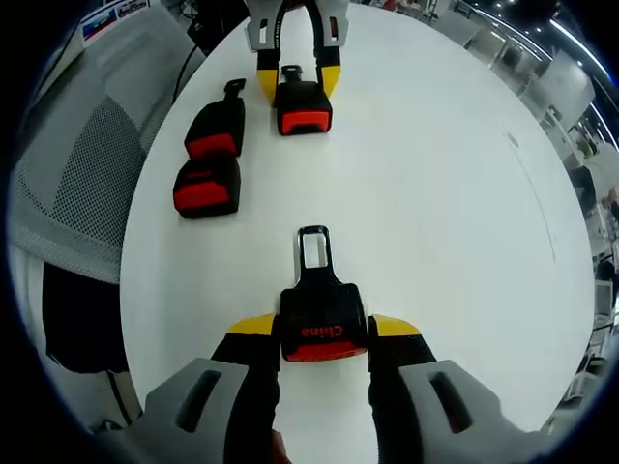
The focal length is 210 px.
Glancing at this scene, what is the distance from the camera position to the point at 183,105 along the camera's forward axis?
0.666 ft

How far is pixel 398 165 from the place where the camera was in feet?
0.606

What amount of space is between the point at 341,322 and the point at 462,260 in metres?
0.133

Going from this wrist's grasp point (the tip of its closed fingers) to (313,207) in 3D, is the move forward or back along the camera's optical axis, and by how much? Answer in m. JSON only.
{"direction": "forward", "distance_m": 0.035}

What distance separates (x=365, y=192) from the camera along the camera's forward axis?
6.65 inches

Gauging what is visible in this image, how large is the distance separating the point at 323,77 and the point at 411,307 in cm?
22.8

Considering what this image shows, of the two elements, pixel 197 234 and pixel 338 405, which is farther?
pixel 197 234

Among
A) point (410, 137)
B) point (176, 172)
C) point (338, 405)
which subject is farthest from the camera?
point (410, 137)

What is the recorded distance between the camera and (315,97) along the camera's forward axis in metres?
0.167

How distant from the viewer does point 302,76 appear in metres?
0.222

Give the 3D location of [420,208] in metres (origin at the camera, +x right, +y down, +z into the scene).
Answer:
(0.096, -0.021, 0.169)

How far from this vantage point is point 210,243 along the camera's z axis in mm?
143

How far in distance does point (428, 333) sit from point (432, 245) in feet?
0.246

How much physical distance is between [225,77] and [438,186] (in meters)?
0.330

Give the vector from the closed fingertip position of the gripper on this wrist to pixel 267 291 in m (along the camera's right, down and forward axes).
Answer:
(-0.037, -0.021, 0.009)

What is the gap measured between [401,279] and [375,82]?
0.277 m

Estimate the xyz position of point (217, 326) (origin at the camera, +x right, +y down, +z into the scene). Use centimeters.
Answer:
(-6.9, 6.7, 12.2)

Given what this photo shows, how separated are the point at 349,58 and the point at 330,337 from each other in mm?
403

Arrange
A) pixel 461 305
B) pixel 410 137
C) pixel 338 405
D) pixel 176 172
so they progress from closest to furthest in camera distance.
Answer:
pixel 338 405 → pixel 461 305 → pixel 176 172 → pixel 410 137

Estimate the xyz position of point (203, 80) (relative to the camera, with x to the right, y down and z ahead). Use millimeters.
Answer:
(-180, -244, 226)

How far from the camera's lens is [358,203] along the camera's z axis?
0.165 m

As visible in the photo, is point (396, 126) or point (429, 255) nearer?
point (429, 255)

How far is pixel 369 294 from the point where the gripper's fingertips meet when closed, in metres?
0.041

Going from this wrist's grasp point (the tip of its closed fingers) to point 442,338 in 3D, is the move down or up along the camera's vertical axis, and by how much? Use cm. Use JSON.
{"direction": "down", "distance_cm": 2.7}

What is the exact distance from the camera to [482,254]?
0.521 ft

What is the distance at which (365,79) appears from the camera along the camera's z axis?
0.237 meters

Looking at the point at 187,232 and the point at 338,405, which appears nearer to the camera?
the point at 338,405
